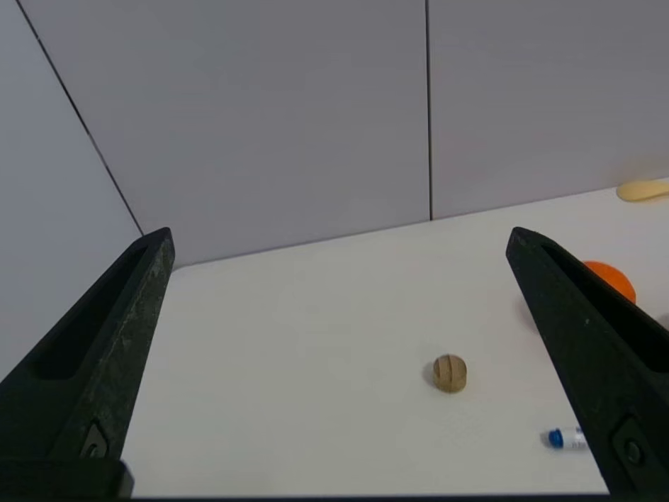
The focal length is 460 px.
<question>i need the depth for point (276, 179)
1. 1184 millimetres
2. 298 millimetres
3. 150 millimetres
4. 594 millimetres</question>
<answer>4. 594 millimetres</answer>
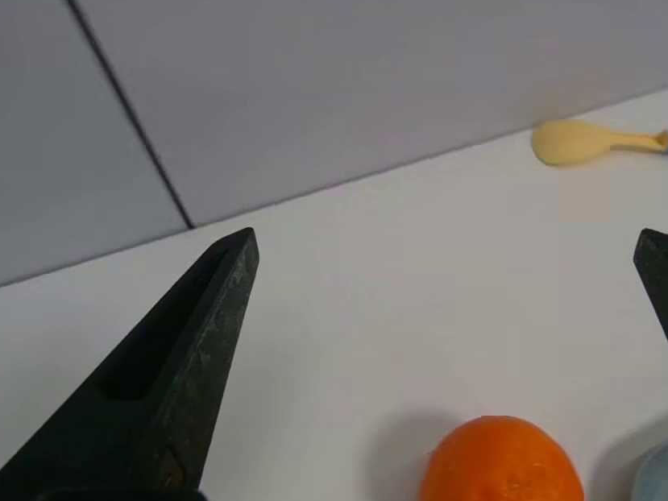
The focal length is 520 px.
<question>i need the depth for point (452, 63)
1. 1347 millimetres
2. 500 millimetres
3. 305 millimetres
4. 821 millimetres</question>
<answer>3. 305 millimetres</answer>
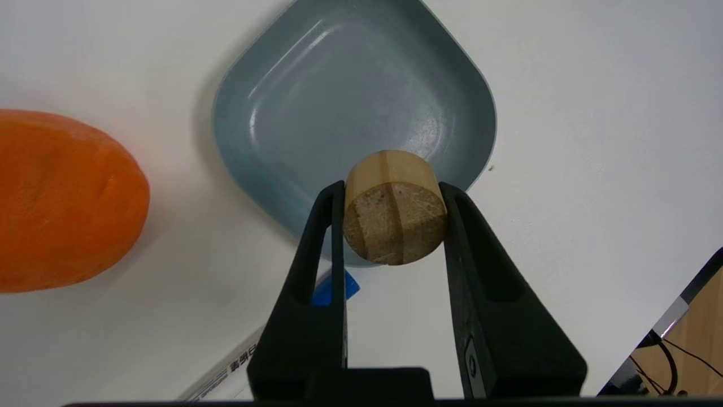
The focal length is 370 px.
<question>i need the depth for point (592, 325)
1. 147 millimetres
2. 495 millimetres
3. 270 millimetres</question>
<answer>3. 270 millimetres</answer>
